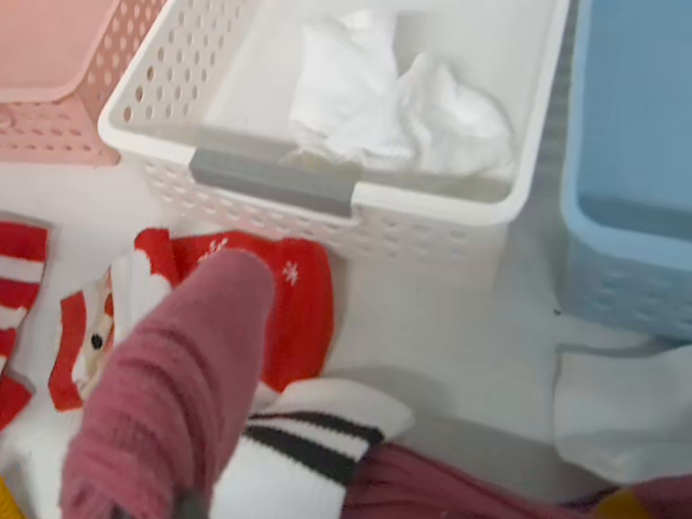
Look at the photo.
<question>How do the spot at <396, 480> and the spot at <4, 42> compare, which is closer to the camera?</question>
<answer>The spot at <396, 480>.</answer>
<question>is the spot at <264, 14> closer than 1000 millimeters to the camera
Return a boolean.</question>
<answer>True</answer>
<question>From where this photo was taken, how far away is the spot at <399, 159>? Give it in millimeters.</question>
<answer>363 millimeters.</answer>
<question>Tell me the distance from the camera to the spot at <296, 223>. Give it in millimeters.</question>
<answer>349 millimeters.</answer>
